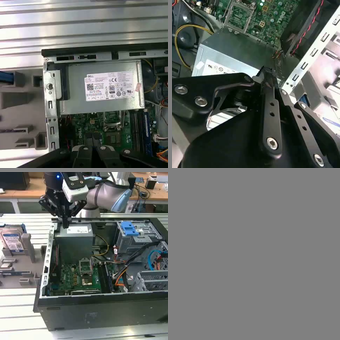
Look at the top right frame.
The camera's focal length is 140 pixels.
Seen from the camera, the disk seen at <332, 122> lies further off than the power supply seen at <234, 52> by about ninety-eight millimetres.
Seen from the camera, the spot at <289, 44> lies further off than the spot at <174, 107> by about one hundred fifty-one millimetres.
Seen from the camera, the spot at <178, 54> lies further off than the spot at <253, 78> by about one hundred fifty-seven millimetres.
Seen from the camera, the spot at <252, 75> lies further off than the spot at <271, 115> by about one hundred thirty-three millimetres.
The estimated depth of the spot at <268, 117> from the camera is eighty-two millimetres.
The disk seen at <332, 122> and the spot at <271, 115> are two hundred ninety-eight millimetres apart.
